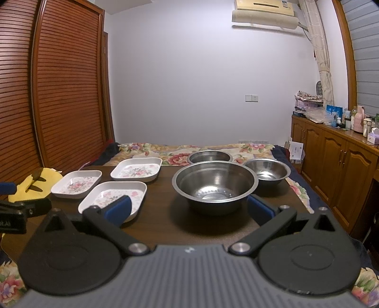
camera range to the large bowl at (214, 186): 0.41 m
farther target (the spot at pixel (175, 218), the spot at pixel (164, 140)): the spot at pixel (164, 140)
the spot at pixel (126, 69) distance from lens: 2.11 m
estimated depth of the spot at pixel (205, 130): 2.27 m
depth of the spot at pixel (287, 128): 2.11 m
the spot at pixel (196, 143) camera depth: 2.34 m
